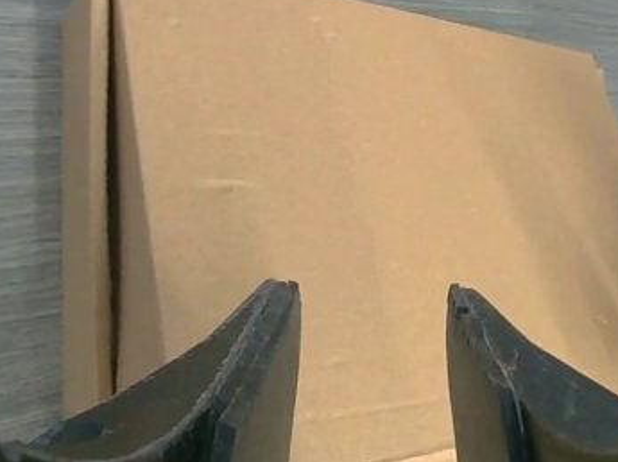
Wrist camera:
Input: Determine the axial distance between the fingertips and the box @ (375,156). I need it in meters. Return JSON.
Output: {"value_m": 0.102}
